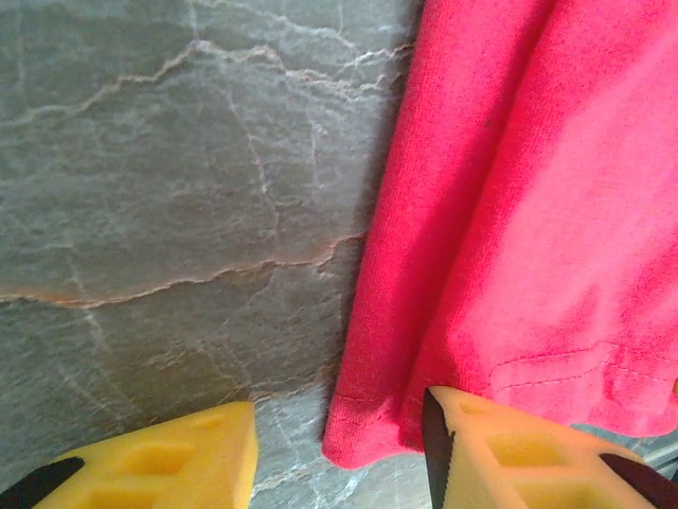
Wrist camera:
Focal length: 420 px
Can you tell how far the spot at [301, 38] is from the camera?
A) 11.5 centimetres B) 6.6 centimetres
B
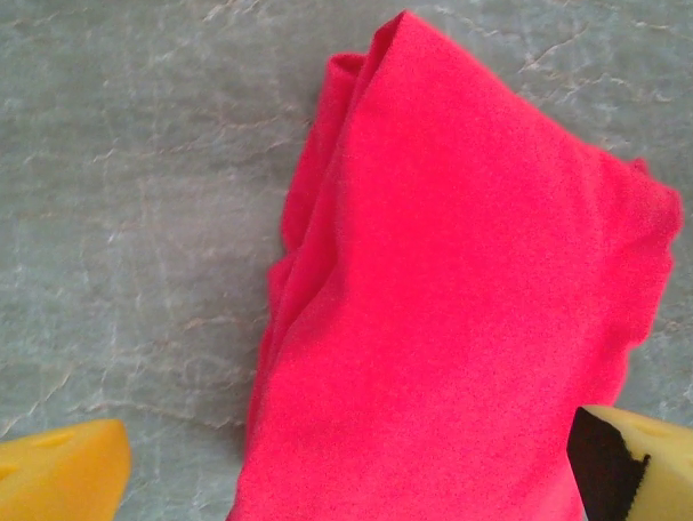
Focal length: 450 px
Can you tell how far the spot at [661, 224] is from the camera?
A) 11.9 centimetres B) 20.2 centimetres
B
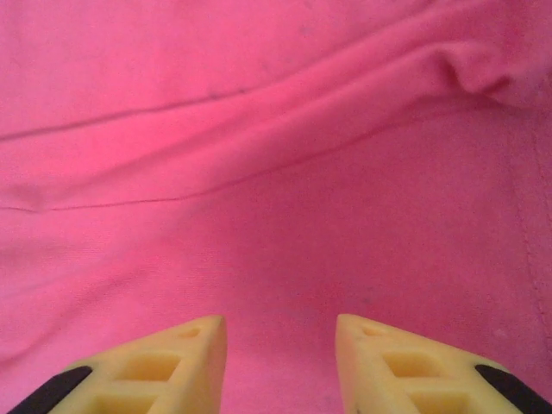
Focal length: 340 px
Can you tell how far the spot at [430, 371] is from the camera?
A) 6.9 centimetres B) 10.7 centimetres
A
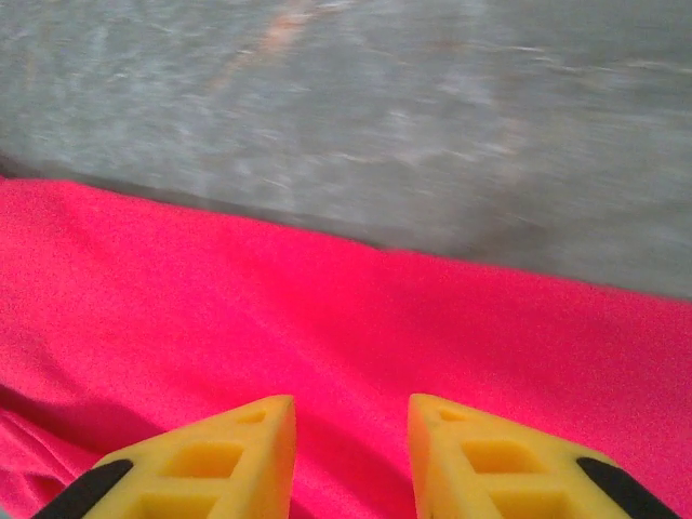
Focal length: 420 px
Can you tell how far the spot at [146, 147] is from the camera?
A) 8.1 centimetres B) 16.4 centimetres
B
